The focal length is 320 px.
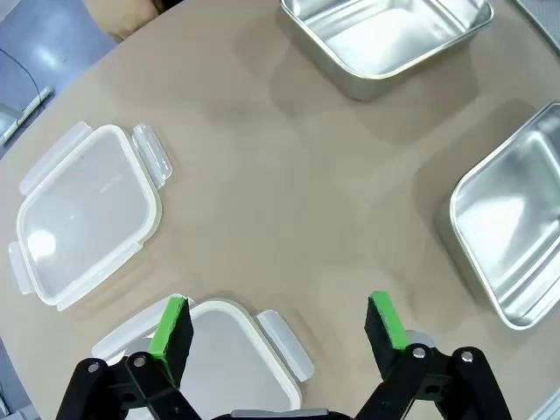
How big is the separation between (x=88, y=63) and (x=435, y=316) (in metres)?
1.820

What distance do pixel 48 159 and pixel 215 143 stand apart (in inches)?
7.81

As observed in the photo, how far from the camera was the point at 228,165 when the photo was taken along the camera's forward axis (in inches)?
10.44

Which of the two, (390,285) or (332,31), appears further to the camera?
(332,31)

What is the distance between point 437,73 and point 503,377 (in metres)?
0.296

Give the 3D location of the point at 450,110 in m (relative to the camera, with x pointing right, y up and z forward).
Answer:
(0.156, 0.095, 0.251)

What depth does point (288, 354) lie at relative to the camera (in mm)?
241

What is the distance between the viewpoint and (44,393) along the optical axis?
25.9 cm

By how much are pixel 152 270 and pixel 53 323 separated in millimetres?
148

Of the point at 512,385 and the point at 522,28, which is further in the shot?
the point at 522,28

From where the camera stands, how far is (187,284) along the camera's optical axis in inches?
10.11

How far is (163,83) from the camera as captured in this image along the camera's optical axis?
283 mm

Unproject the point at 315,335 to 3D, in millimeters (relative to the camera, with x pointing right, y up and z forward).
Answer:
(29, -97, 242)

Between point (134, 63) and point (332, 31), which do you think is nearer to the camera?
point (332, 31)

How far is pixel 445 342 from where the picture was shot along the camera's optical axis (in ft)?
0.751

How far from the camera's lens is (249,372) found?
243 mm

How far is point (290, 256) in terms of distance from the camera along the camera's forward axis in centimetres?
25.1

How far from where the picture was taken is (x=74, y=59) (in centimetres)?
135.5

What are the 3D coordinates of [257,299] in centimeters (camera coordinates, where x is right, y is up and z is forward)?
(-1.8, -6.9, 25.0)

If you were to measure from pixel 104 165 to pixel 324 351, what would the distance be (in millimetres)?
260

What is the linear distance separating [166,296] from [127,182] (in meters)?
0.109
